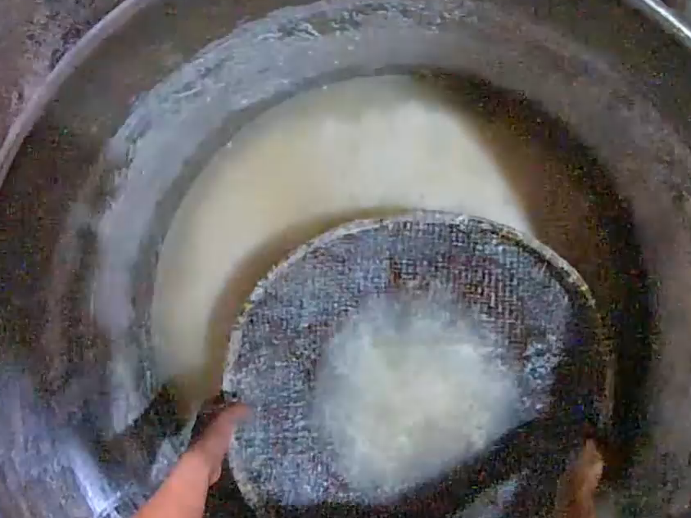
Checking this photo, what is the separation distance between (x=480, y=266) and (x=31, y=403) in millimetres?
571

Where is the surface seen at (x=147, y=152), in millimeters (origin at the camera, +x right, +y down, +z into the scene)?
(-218, -119, 519)

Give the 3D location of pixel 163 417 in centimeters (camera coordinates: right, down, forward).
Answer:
(-27.7, 24.2, 71.0)

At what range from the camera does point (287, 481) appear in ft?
2.33

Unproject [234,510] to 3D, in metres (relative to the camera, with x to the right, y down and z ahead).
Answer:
(-0.156, 0.361, 0.649)

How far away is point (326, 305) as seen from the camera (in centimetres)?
70.0

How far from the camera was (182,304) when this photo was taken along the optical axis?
774 millimetres

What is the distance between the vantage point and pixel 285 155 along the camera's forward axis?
714mm

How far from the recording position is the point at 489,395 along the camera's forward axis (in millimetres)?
706

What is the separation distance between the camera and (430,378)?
716 mm

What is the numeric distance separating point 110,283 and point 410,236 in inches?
15.39

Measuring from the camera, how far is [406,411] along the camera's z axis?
0.73 metres

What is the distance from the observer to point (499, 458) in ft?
2.22

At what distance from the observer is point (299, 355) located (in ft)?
2.33
